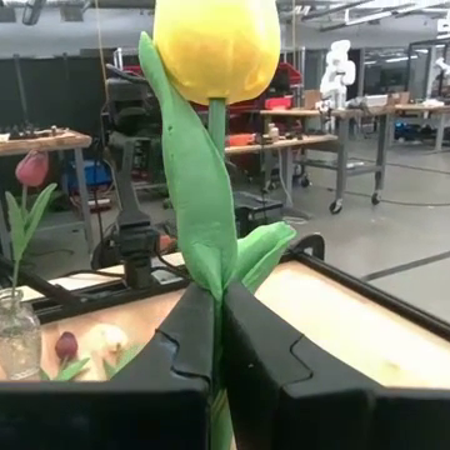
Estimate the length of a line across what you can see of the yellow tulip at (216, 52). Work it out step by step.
True size ≈ 3.2 cm
Opposite edges: (159, 52), (279, 52)
Size in the image = 279 - 159 = 120 px
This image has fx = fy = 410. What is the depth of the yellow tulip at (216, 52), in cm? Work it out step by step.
Distance from the camera = focal length × true size / size in the image = 410 × 3.2 / 120 = 10.9 cm
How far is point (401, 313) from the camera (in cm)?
68.7
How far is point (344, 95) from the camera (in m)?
3.649
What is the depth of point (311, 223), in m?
3.673
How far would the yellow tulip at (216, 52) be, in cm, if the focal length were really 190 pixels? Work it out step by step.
Distance from the camera = focal length × true size / size in the image = 190 × 3.2 / 120 = 5.1 cm
